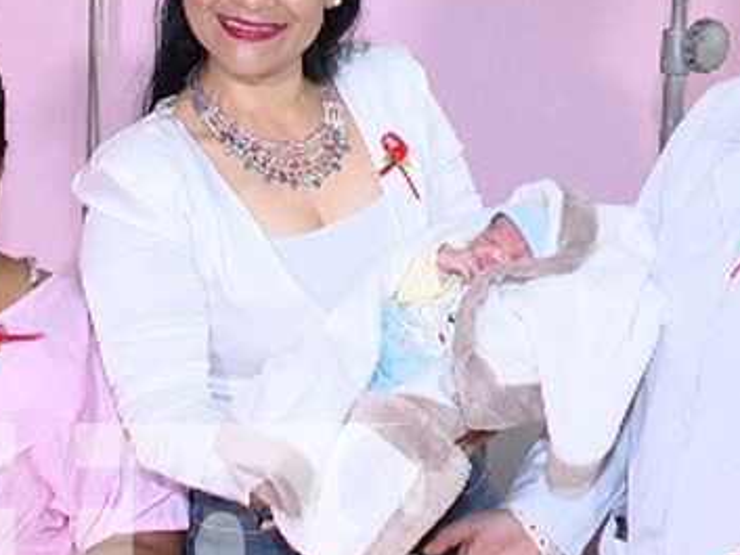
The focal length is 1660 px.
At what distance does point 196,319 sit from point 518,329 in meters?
0.38

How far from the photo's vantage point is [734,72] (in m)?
3.31

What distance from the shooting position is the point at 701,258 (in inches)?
75.9

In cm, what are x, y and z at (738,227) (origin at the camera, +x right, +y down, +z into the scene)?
(43, -6, 191)

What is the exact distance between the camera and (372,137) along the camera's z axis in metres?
2.13

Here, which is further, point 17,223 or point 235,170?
point 17,223

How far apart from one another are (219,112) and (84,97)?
3.91 feet

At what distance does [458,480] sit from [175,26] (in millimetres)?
737

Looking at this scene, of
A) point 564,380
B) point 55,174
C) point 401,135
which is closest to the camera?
point 564,380

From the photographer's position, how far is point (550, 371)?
182 centimetres

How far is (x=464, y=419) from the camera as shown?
6.08 feet

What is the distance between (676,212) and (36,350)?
78 centimetres

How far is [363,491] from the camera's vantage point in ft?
5.78

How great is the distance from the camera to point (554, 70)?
3.29 meters

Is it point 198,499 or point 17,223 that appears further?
point 17,223

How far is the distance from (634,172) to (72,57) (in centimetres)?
113

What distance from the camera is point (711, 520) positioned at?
182cm

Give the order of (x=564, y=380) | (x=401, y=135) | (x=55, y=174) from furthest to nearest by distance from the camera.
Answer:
(x=55, y=174), (x=401, y=135), (x=564, y=380)

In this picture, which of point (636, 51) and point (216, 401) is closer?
point (216, 401)

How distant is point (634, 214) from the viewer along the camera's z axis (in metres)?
1.98

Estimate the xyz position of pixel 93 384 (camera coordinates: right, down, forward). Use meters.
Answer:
(-0.32, 0.13, 1.94)

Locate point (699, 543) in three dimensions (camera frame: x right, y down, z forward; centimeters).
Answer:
(36, 29, 183)

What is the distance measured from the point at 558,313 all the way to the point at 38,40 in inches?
64.9
